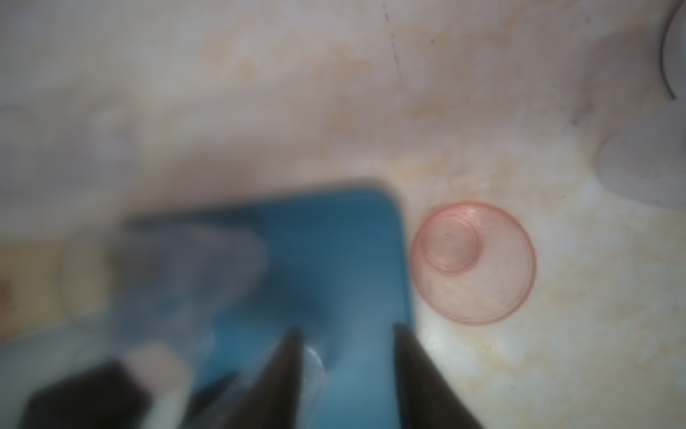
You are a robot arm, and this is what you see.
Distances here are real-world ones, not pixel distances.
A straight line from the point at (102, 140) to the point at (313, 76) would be 26.5cm long.
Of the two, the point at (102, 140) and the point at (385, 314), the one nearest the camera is the point at (385, 314).
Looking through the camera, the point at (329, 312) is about 25.4cm away.
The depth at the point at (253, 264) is 24.5cm.
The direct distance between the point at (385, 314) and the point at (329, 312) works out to 5.8cm.
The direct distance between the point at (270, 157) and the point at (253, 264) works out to 11.1cm.
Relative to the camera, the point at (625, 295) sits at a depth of 19.9cm.
